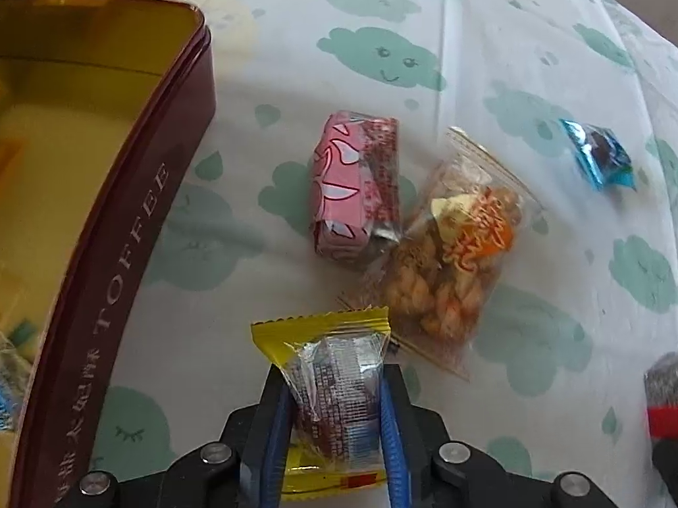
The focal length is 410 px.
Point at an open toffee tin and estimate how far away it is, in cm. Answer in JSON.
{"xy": [122, 248], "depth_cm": 11.3}
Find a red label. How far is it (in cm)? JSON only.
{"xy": [671, 422], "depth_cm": 14.3}
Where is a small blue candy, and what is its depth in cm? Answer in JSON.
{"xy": [599, 152], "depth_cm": 17.6}
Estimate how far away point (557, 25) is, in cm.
24.2
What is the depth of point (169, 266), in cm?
14.1
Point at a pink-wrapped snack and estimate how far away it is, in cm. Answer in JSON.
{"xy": [356, 181], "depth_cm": 12.8}
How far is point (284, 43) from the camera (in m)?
0.18
